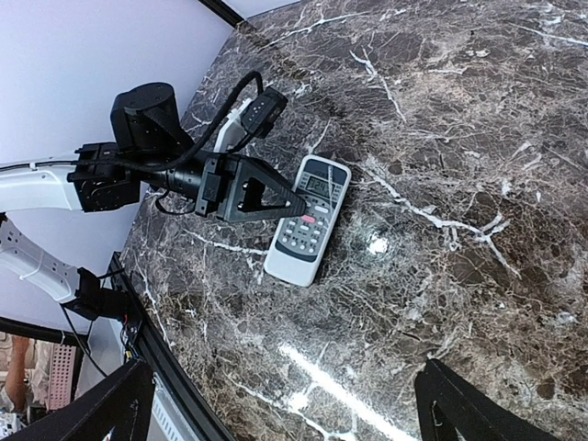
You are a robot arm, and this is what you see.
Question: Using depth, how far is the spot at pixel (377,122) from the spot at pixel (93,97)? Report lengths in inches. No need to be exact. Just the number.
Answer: 26

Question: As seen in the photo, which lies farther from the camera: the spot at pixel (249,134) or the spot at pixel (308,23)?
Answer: spot at pixel (308,23)

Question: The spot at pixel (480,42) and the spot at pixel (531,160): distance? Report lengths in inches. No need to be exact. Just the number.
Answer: 6

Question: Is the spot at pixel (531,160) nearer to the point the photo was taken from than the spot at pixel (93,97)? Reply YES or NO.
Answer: YES.

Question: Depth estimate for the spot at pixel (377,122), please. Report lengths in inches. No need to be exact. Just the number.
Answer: 13

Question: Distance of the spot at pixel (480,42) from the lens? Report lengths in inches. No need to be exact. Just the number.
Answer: 11

